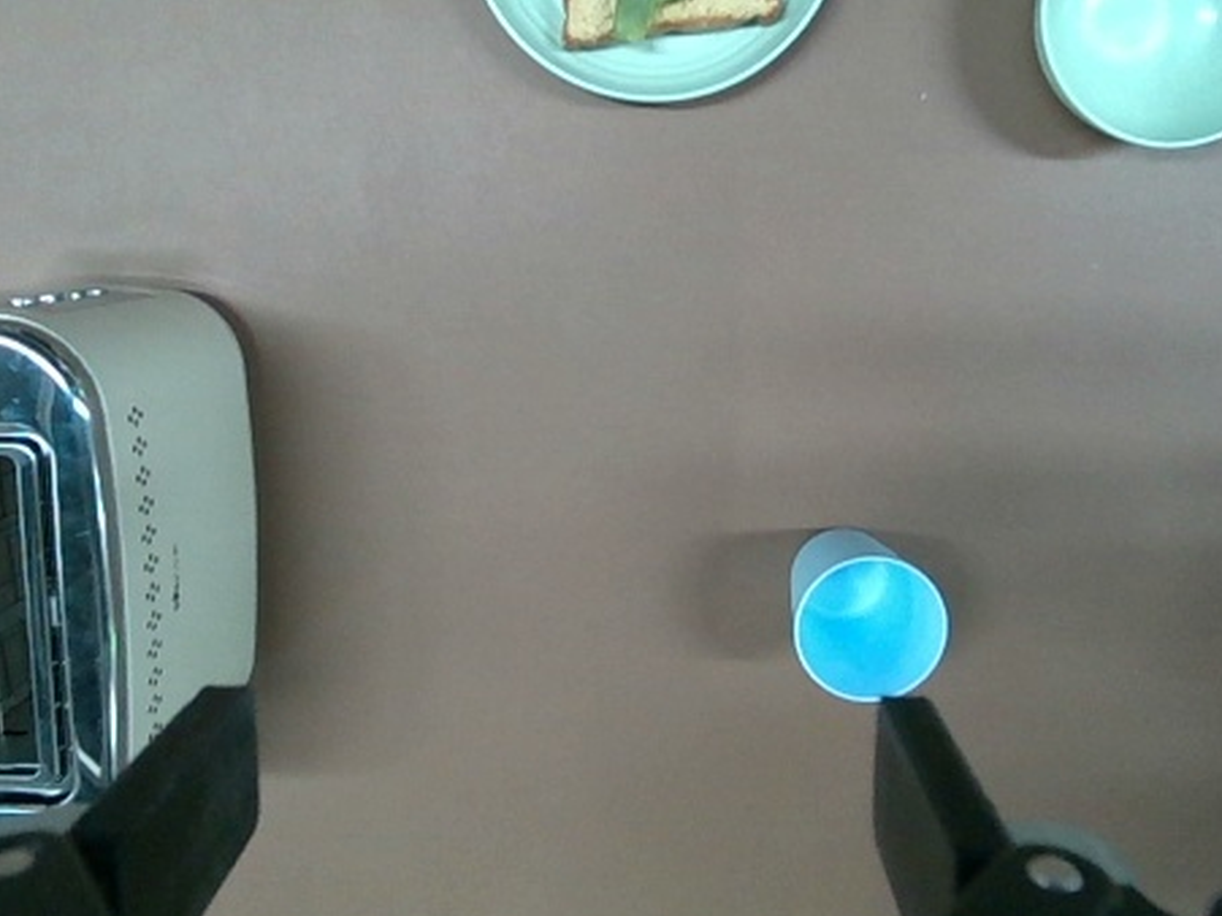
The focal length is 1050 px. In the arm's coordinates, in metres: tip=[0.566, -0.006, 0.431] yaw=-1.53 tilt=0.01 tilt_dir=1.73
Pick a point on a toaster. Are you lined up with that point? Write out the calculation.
Toaster: at (58, 437)
Spot straight below the gripper: (626, 397)
Error right in the picture ≈ -0.227 m
Error up in the picture ≈ 0.010 m (as if seen from straight overhead; perspective puts the point's pixel below the landing spot)
Picture right, in the arm's axes = (cos(yaw), sin(yaw)) = (cos(-1.53), sin(-1.53)) = (0.041, -0.999)
Picture up, in the arm's axes = (-sin(yaw), cos(yaw)) = (0.999, 0.041)
Move = error right * picture right + error up * picture up = -0.227 * (0.041, -0.999) + 0.010 * (0.999, 0.041) = (0.001, 0.227) m
New position = tip + move = (0.566, -0.006) + (0.001, 0.227) = (0.567, 0.221) m
Length of the move = sqrt(0.001^2 + 0.227^2) = 0.227 m
Lined up (within 0.02 m)? 0.227 >= 0.02, so no
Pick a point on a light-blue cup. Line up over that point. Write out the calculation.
Light-blue cup: at (871, 616)
Spot straight below the gripper: (626, 397)
Error right in the picture ≈ 0.132 m
Error up in the picture ≈ -0.121 m
Picture right, in the arm's axes = (cos(yaw), sin(yaw)) = (cos(-1.53), sin(-1.53)) = (0.041, -0.999)
Picture up, in the arm's axes = (-sin(yaw), cos(yaw)) = (0.999, 0.041)
Move = error right * picture right + error up * picture up = 0.132 * (0.041, -0.999) + (-0.121) * (0.999, 0.041) = (-0.115, -0.137) m
New position = tip + move = (0.566, -0.006) + (-0.115, -0.137) = (0.451, -0.143) m
Length of the move = sqrt((-0.115)^2 + (-0.137)^2) = 0.179 m
Lined up before the move (within 0.02 m)? 0.179 >= 0.02, so no
